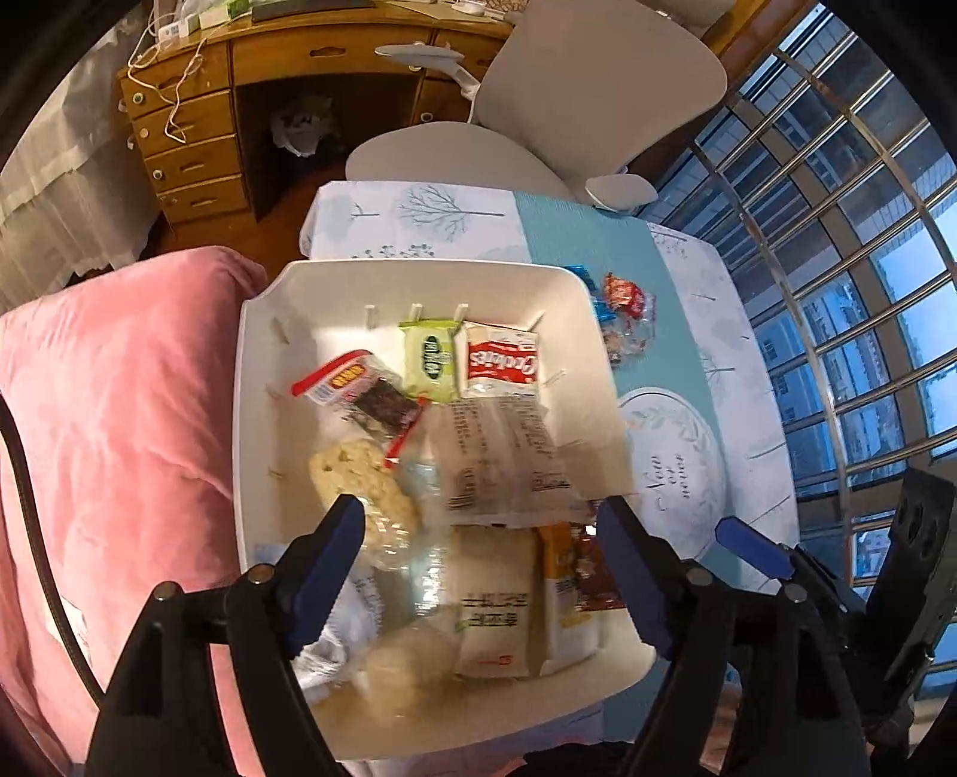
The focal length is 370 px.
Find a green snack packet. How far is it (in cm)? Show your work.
Location: (430, 352)
Edges: (405, 361), (453, 361)
Span in pixels = 453 - 405 = 48 px
Real span ≈ 3.9 cm
Depth = focal length · real span / span in pixels = 370 · 3.9 / 48 = 30.1 cm
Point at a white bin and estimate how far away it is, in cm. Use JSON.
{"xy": [320, 311], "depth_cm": 26.5}
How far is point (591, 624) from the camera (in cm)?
23.2
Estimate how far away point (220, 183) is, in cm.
76.2
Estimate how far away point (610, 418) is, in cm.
24.7
